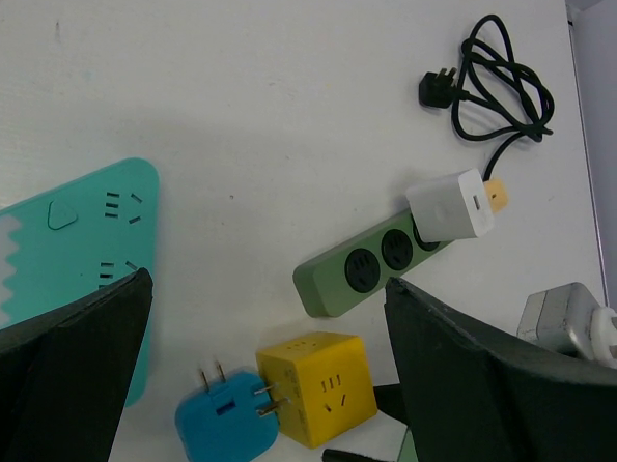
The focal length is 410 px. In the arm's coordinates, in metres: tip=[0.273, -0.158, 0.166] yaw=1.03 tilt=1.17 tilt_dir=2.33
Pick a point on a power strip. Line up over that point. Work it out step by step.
Power strip: at (337, 280)
Spot straight below the gripper: (157, 299)
Offset right in the picture ≈ 0.131 m
Offset up in the picture ≈ 0.018 m
Picture right, in the arm's axes = (cos(yaw), sin(yaw)) = (cos(1.03), sin(1.03)) = (0.515, 0.857)
Picture up, in the arm's axes = (-sin(yaw), cos(yaw)) = (-0.857, 0.515)
Move = offset right × picture right + offset up × picture up = 0.131 × (0.515, 0.857) + 0.018 × (-0.857, 0.515) = (0.052, 0.122) m
Goal = tip + move = (0.273, -0.158) + (0.052, 0.122) = (0.325, -0.036) m
Distance to move = √(0.052² + 0.122²) = 0.133 m
Lined up already (within 0.02 m)? 0.133 ≥ 0.02, so no
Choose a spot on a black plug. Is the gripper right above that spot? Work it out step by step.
Black plug: at (438, 92)
Spot straight below the gripper: (157, 299)
Offset right in the picture ≈ 0.269 m
Offset up in the picture ≈ 0.226 m
Picture right, in the arm's axes = (cos(yaw), sin(yaw)) = (cos(1.03), sin(1.03)) = (0.515, 0.857)
Picture up, in the arm's axes = (-sin(yaw), cos(yaw)) = (-0.857, 0.515)
Move = offset right × picture right + offset up × picture up = 0.269 × (0.515, 0.857) + 0.226 × (-0.857, 0.515) = (-0.055, 0.347) m
Goal = tip + move = (0.273, -0.158) + (-0.055, 0.347) = (0.218, 0.189) m
Distance to move = √((-0.055)² + 0.347²) = 0.351 m
Lined up (within 0.02 m)? 0.351 ≥ 0.02, so no
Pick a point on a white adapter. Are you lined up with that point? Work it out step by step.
White adapter: at (449, 206)
Spot straight below the gripper: (157, 299)
Offset right in the picture ≈ 0.211 m
Offset up in the picture ≈ 0.080 m
Picture right, in the arm's axes = (cos(yaw), sin(yaw)) = (cos(1.03), sin(1.03)) = (0.515, 0.857)
Picture up, in the arm's axes = (-sin(yaw), cos(yaw)) = (-0.857, 0.515)
Move = offset right × picture right + offset up × picture up = 0.211 × (0.515, 0.857) + 0.080 × (-0.857, 0.515) = (0.040, 0.222) m
Goal = tip + move = (0.273, -0.158) + (0.040, 0.222) = (0.313, 0.064) m
Distance to move = √(0.040² + 0.222²) = 0.226 m
Lined up (within 0.02 m)? 0.226 ≥ 0.02, so no
